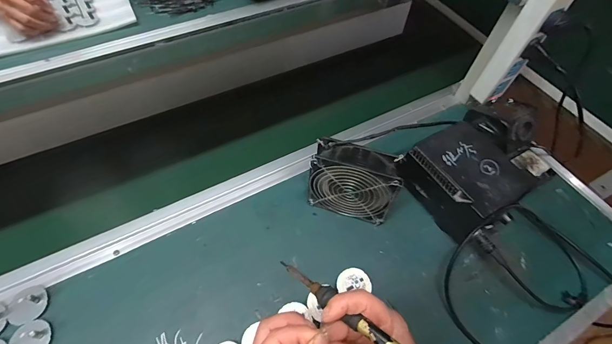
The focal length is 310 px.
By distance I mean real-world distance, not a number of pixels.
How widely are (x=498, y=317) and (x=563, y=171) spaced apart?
0.293 metres

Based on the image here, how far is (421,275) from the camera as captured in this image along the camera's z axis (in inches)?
17.48

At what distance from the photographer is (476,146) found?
0.458 metres

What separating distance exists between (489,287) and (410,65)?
42.6 centimetres

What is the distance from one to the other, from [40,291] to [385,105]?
648mm

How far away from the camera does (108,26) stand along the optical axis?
0.724 meters

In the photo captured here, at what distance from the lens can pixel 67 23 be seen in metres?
0.707

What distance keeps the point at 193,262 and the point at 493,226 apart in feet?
1.491

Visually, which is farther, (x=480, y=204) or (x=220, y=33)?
(x=220, y=33)

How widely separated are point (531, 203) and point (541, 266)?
97mm

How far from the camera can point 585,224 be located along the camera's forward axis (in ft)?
1.601

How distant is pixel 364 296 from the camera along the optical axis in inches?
11.24

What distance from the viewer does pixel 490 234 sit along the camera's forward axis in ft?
1.565

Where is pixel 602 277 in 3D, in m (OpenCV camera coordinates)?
(0.413, 0.146, 0.435)

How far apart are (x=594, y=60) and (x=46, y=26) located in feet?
4.058

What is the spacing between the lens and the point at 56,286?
1.365 feet

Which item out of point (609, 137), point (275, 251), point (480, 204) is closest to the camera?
point (480, 204)

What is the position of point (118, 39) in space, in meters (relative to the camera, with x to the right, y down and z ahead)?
(-0.424, -0.299, 0.707)

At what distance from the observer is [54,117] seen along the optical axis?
0.570 meters

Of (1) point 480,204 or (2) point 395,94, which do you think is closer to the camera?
(1) point 480,204

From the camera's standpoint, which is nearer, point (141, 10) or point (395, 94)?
point (395, 94)

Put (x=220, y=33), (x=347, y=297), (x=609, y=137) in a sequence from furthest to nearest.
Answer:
(x=220, y=33), (x=609, y=137), (x=347, y=297)

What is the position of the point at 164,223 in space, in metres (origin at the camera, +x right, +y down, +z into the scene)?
(-0.223, 0.082, 0.493)
